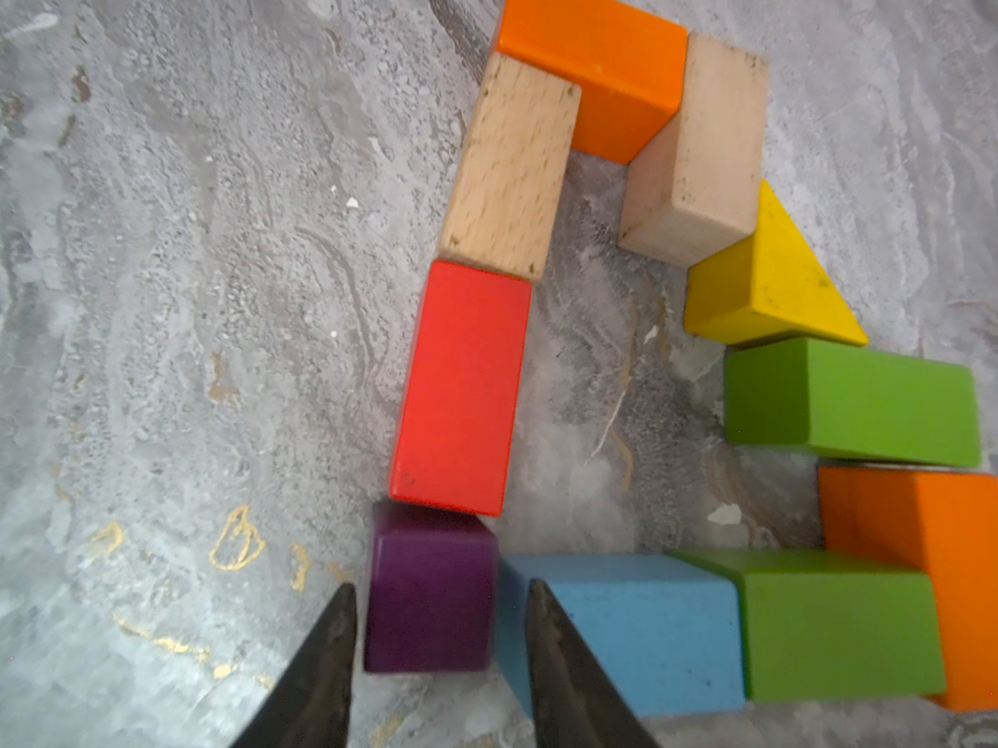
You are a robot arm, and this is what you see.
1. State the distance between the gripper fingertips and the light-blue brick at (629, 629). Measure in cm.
4.6 cm.
